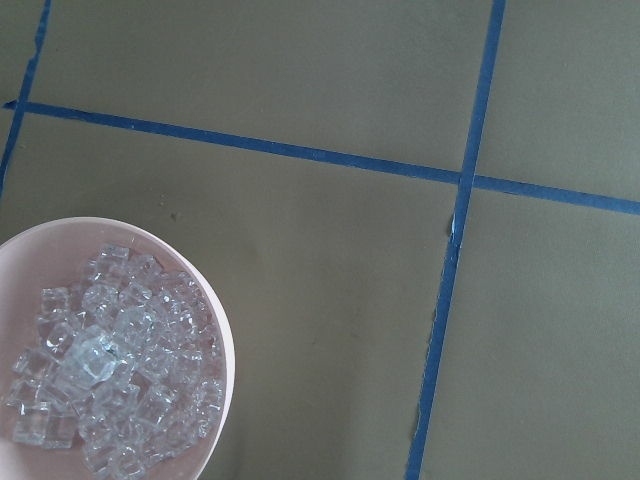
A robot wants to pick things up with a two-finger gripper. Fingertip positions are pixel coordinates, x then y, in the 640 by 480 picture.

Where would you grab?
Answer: [[94, 401], [97, 318]]

